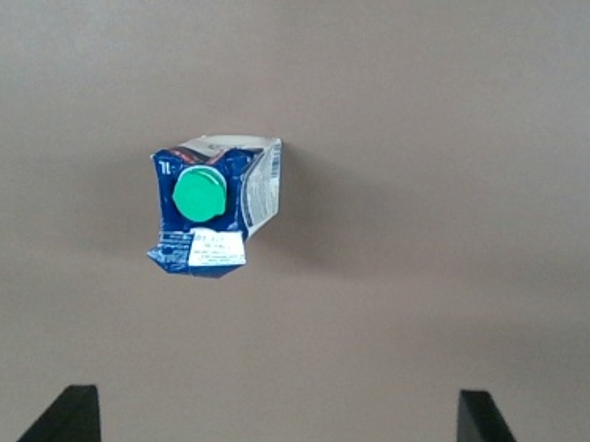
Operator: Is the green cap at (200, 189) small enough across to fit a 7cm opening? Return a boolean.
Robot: True
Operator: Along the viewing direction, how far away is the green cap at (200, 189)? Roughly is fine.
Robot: Around 36cm.
